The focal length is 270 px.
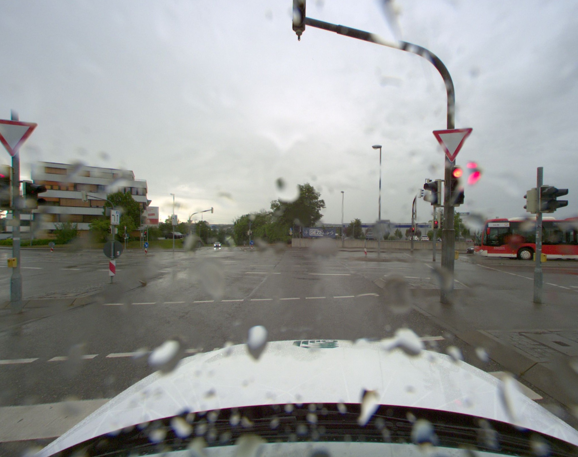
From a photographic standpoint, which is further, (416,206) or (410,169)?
(416,206)

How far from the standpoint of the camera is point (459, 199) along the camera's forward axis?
576 centimetres

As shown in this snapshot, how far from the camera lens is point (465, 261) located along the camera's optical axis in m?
17.5

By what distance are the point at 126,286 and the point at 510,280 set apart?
13398 mm

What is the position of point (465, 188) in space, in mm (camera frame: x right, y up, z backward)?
(4042, 900, -5992)

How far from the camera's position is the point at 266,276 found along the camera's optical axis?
11.3 meters

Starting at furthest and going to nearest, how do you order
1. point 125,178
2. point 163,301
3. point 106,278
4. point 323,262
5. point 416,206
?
point 125,178
point 416,206
point 323,262
point 106,278
point 163,301

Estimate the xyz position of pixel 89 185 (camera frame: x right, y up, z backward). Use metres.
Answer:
(-41.33, 8.73, -61.50)

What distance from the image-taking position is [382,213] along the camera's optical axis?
19248 millimetres

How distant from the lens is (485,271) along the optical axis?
12140 mm

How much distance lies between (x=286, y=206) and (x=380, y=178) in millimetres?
33322

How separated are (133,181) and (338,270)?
6480 cm

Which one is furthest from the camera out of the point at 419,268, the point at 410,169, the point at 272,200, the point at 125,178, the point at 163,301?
the point at 125,178

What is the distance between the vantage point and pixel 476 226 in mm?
21019

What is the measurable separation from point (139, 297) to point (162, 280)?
229cm

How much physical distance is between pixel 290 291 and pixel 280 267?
21.6 feet

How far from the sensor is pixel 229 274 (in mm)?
12224

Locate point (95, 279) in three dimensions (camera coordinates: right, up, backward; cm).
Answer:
(-600, -158, -911)

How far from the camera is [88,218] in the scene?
61365 mm

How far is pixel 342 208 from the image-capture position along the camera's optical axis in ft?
127

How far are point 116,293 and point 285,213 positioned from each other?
142 ft

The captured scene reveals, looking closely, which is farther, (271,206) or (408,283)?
(271,206)

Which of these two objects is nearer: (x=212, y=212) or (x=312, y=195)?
(x=212, y=212)
